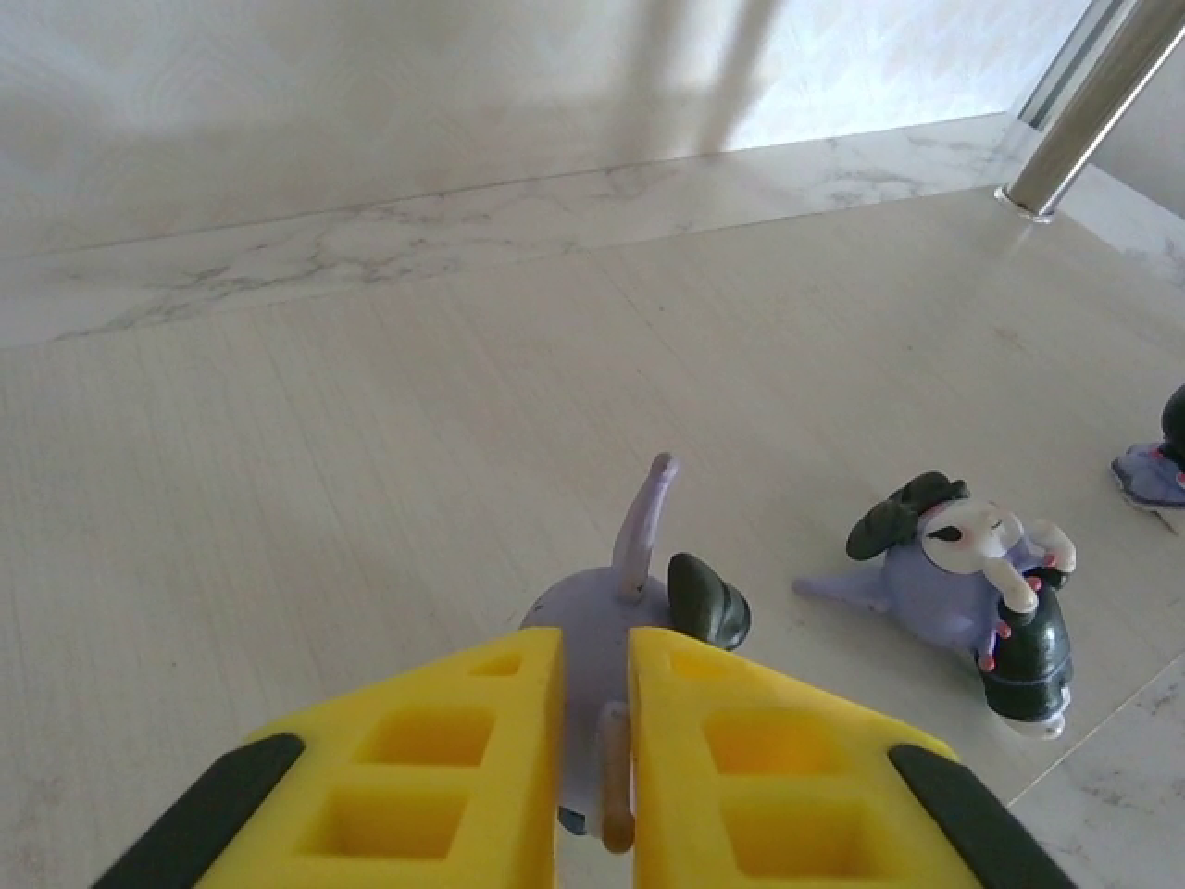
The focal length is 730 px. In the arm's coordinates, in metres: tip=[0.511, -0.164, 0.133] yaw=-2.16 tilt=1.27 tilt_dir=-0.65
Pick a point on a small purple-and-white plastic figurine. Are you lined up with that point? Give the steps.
Small purple-and-white plastic figurine: at (621, 589)
Where the gripper would land if lowered vertically: (593, 676)
Error right in the image ≈ 0.003 m
Error up in the image ≈ 0.013 m
Image right, in the arm's axes = (cos(yaw), sin(yaw)) = (cos(-2.16), sin(-2.16)) = (-0.556, -0.831)
Image up, in the arm's axes = (-sin(yaw), cos(yaw)) = (0.831, -0.556)
Move = error right · image right + error up · image up = 0.003 · (-0.556, -0.831) + 0.013 · (0.831, -0.556) = (0.009, -0.010) m
Goal = tip + move = (0.511, -0.164) + (0.009, -0.010) = (0.520, -0.174) m
Length of the move = √(0.009² + (-0.010)²) = 0.013 m
Lined up (within 0.02 m)? 0.013 < 0.02, so yes
